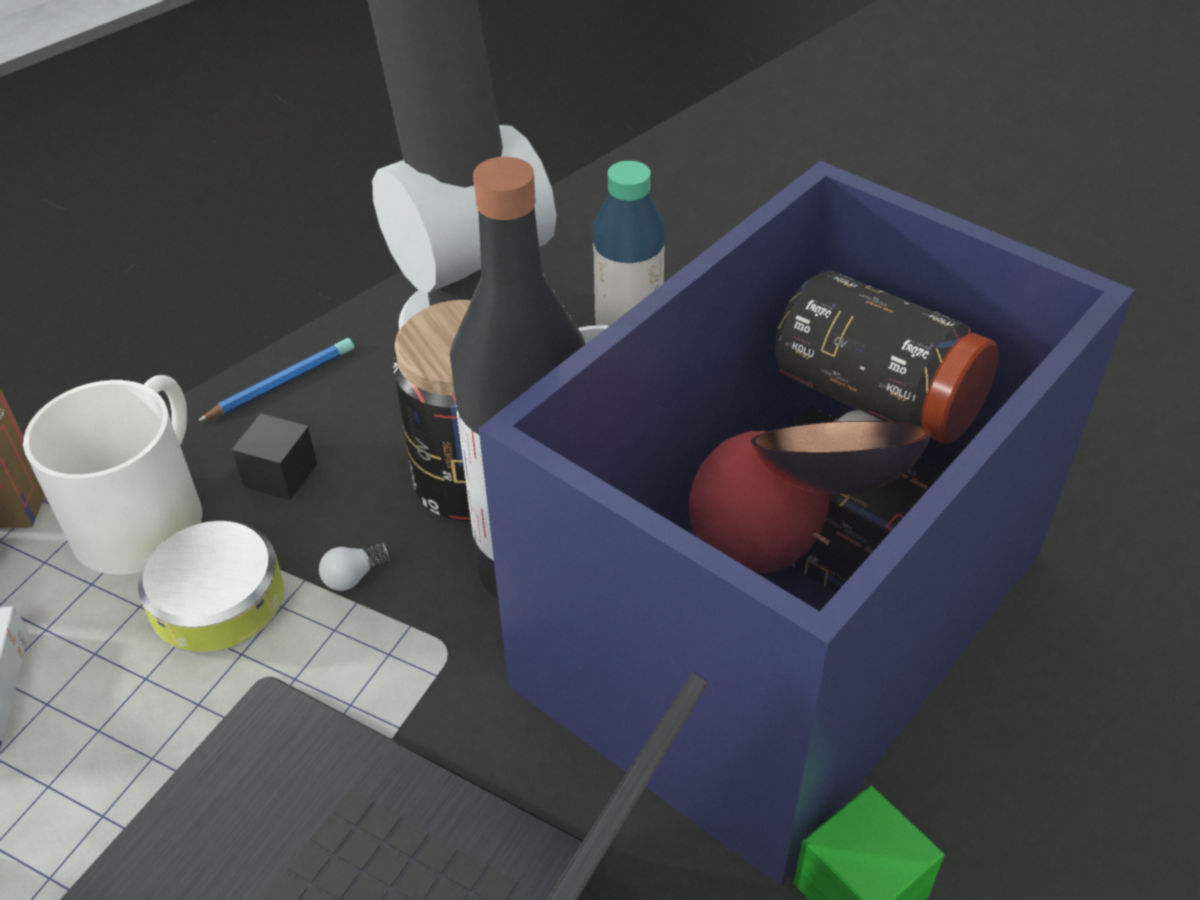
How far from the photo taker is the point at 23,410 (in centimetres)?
120.0

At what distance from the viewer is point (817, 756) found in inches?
23.81

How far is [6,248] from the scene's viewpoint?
3.623 ft

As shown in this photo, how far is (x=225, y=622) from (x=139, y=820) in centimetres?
12.6

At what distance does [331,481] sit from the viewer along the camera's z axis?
2.936ft

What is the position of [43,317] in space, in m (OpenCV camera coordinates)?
(-0.510, -0.121, 1.165)

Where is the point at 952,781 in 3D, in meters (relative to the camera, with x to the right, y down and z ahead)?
(0.201, 0.189, 0.723)

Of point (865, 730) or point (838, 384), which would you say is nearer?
point (865, 730)

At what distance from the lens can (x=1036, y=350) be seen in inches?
28.89

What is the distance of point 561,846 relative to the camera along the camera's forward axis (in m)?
0.69

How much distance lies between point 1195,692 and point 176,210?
3.144 feet

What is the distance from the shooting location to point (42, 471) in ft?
2.55

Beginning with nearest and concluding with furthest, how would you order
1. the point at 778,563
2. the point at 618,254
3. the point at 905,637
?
the point at 905,637 → the point at 778,563 → the point at 618,254

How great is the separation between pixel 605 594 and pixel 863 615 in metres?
0.14

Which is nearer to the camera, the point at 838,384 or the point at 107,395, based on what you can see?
the point at 838,384

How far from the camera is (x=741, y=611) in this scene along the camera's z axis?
1.817ft

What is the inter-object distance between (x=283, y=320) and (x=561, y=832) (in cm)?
83.7
